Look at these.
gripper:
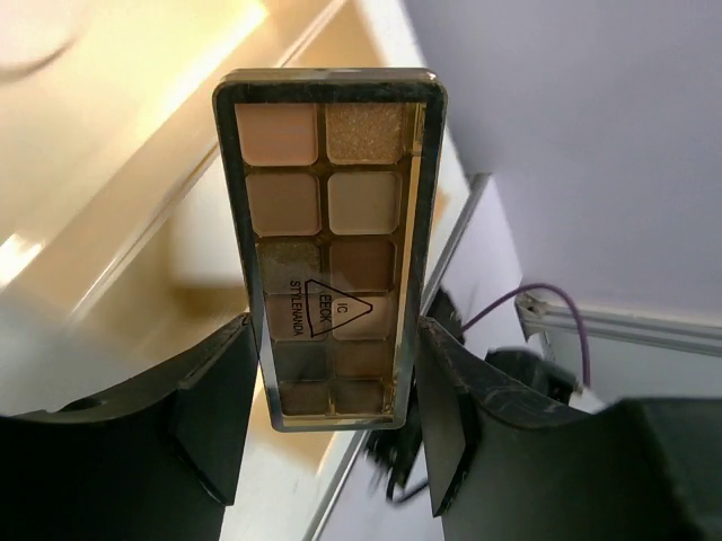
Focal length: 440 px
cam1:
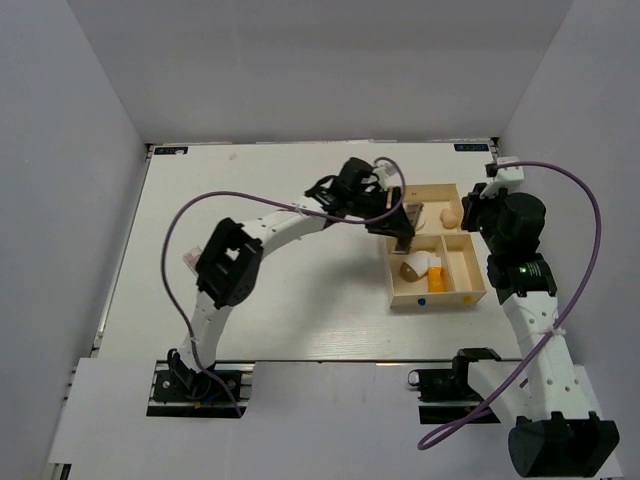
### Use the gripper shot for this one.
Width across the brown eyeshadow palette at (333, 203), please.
51 millimeters.

